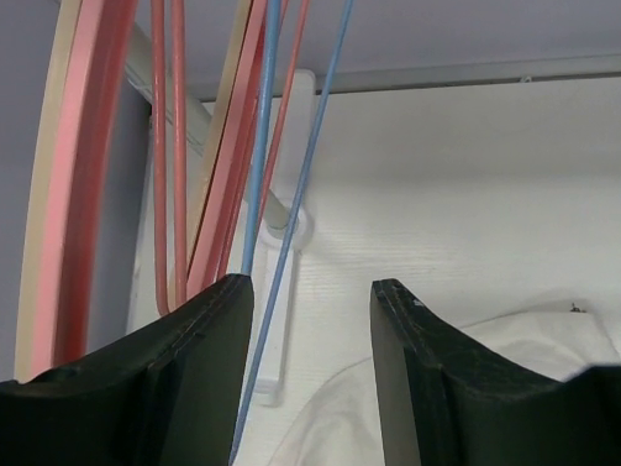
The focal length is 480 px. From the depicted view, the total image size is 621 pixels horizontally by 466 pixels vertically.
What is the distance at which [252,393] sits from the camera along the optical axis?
52.1 centimetres

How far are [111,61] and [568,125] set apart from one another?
0.512 metres

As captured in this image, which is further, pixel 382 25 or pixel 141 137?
pixel 141 137

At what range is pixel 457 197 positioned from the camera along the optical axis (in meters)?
0.527

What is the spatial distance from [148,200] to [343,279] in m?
0.269

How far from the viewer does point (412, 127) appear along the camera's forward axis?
0.558m

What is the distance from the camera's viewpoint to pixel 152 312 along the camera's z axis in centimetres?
57.3

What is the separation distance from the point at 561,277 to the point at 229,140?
15.70 inches

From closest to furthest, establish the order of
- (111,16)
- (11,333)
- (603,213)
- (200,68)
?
(111,16) < (11,333) < (603,213) < (200,68)

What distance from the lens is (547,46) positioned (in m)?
0.533

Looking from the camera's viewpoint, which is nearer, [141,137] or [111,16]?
[111,16]

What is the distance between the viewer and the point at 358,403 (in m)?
0.496

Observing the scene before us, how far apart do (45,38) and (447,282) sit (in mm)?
478

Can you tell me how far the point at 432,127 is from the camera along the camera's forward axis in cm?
55.2

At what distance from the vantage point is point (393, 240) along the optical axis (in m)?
0.530

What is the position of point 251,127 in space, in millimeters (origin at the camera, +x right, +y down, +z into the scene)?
(-29, -51, 238)

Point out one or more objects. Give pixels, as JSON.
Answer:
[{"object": "thin light-blue hanger", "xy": [264, 114]}]

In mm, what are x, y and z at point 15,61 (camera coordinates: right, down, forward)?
(-272, -159, 450)
